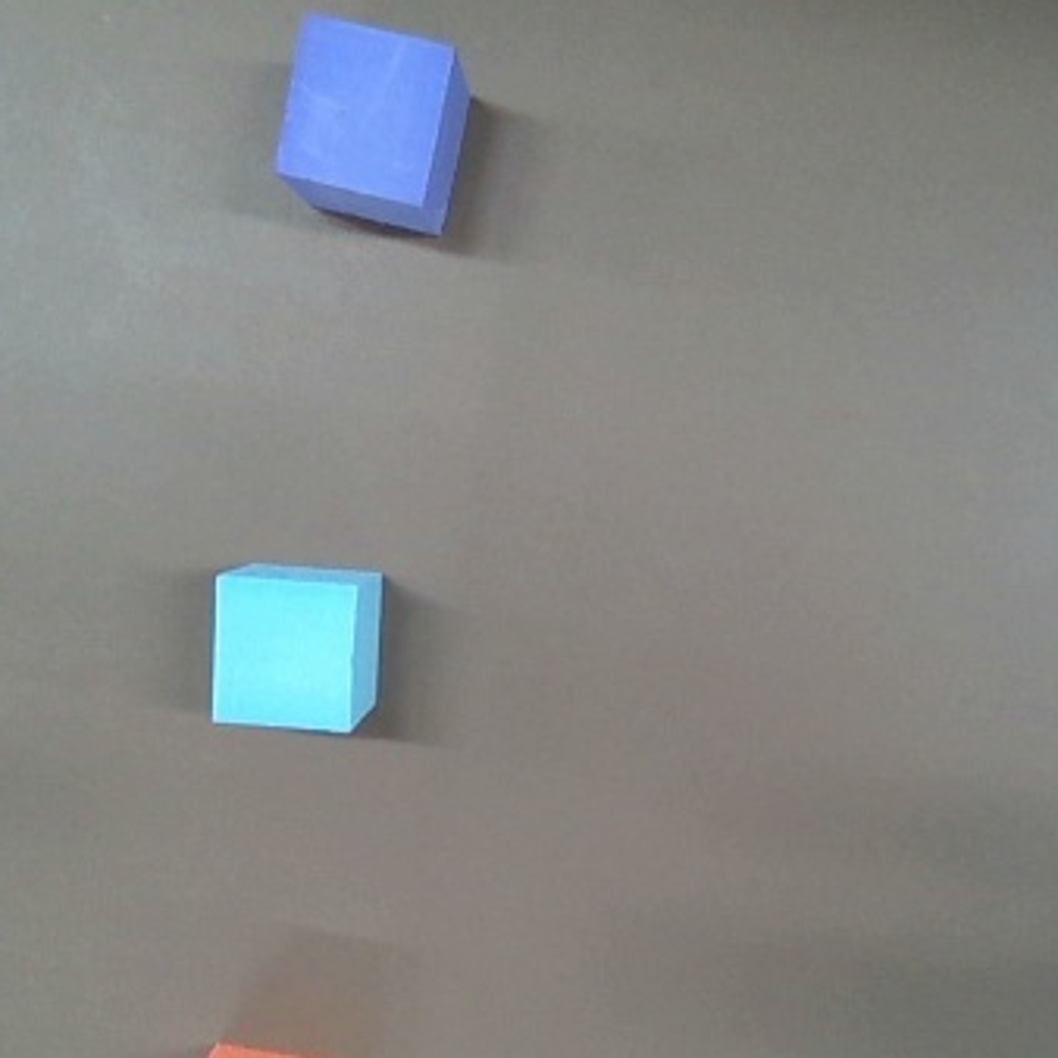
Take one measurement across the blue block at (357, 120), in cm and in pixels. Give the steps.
Actual size ≈ 6.6 cm
Opposite edges: (286, 106), (457, 141)
Apparent size = √((457 - 286)² + (141 - 106)²) = 175 px
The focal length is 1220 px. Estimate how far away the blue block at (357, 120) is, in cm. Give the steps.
Depth = focal length × actual size / apparent size = 1220 × 6.6 / 175 = 46.0 cm
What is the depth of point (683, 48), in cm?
50.2
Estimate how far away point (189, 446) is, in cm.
54.0
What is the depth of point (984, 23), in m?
0.495
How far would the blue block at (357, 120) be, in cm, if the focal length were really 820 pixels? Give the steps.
Depth = focal length × actual size / apparent size = 820 × 6.6 / 175 = 30.9 cm
